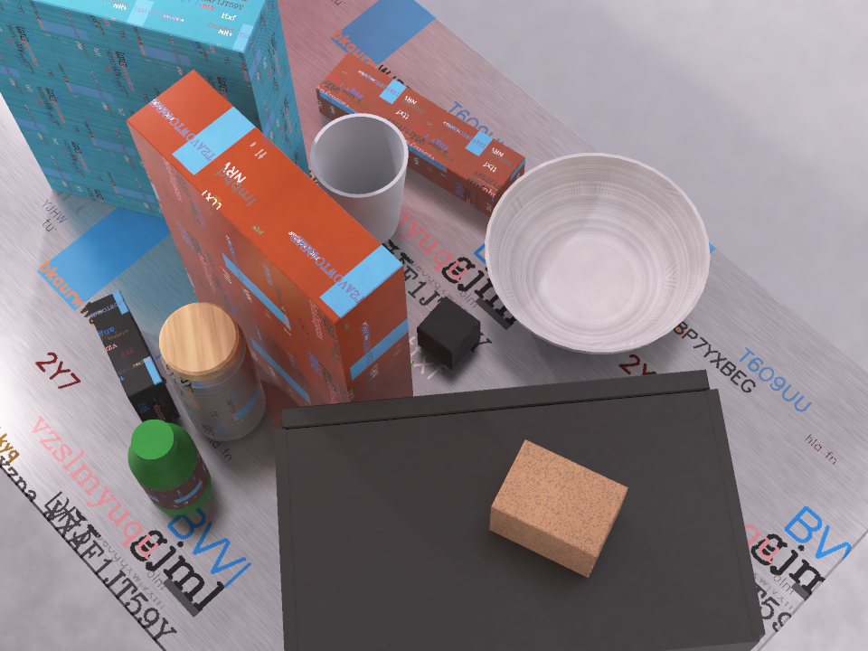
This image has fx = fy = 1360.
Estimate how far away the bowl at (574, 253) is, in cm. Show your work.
True span ≈ 17.6 cm
Edge pixels: (485, 253), (709, 253)
Apparent span = 709 − 485 = 224 px
Depth = focal length × true span / apparent span = 1360 × 17.6 / 224 = 106.9 cm
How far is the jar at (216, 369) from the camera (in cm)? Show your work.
True span ≈ 5.9 cm
Edge pixels: (175, 390), (249, 353)
Apparent span = √((249 − 175)² + (390 − 353)²) = 83 px
Depth = focal length × true span / apparent span = 1360 × 5.9 / 83 = 96.7 cm
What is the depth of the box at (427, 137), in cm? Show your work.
True span ≈ 18.7 cm
Edge pixels: (326, 76), (508, 187)
Apparent span = √((508 − 326)² + (187 − 76)²) = 213 px
Depth = focal length × true span / apparent span = 1360 × 18.7 / 213 = 119.4 cm
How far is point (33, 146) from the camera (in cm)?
109.5
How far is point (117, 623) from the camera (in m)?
1.652
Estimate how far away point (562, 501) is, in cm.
78.8
